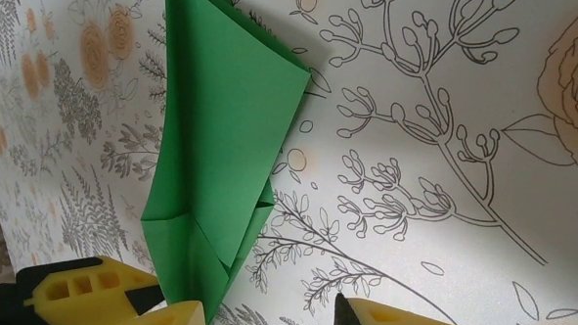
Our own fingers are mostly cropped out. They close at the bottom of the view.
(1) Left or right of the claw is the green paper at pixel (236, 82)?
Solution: Left.
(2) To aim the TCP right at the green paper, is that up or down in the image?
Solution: Up.
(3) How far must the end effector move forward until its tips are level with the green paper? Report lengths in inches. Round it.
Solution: 3 in.
